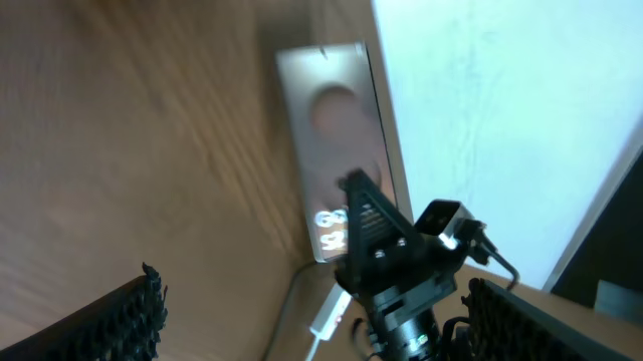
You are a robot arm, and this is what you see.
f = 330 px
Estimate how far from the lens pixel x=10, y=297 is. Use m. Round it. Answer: 0.22 m
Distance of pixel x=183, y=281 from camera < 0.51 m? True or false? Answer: true
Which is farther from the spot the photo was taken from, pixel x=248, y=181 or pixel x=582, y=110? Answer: pixel x=582, y=110
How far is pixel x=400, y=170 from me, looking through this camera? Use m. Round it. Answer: 0.77 m
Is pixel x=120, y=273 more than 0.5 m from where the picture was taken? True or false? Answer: false
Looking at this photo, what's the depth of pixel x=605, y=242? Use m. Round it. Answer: 0.65 m
